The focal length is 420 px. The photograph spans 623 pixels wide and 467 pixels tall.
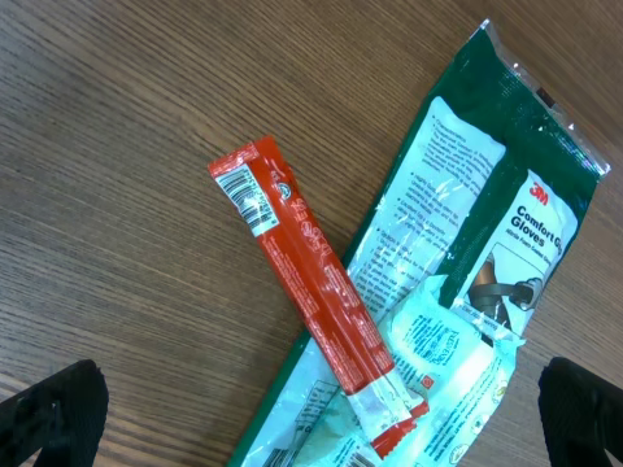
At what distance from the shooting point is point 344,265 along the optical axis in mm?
208

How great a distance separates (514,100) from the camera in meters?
0.23

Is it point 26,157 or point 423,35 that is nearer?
point 26,157

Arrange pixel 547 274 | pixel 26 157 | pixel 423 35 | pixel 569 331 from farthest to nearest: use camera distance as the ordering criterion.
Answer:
pixel 569 331, pixel 547 274, pixel 423 35, pixel 26 157

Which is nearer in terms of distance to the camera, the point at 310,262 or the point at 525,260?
the point at 310,262

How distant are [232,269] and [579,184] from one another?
0.21 meters

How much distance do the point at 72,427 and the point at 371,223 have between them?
0.517 feet

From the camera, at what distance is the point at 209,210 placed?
0.19 meters

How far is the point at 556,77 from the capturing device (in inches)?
10.03

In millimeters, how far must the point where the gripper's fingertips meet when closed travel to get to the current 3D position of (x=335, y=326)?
96

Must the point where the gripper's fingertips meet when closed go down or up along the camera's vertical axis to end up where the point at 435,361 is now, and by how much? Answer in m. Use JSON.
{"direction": "down", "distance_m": 0.028}

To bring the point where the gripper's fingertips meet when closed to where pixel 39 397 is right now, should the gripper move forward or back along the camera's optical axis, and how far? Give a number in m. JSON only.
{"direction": "back", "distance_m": 0.021}

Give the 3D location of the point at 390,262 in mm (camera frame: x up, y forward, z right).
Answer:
(-15, 213, 40)

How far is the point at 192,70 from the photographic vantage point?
0.609 ft

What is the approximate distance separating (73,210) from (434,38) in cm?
19.6

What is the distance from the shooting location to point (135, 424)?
0.19m

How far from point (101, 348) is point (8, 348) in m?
0.03

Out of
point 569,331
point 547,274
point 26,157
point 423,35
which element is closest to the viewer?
point 26,157

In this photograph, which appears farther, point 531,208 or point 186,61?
point 531,208

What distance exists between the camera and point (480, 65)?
0.22 meters

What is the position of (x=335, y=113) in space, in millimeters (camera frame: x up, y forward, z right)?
(60, 210, 12)

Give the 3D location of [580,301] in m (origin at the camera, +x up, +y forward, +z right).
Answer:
(-0.047, 0.282, 0.186)

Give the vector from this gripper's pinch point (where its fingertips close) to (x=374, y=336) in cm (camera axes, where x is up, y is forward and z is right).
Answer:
(-1.3, 9.7, 2.7)

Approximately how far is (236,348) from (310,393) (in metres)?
0.04

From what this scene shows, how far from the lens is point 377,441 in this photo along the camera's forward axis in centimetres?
19.0

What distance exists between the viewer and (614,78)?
0.27 metres

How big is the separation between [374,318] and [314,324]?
0.04 m
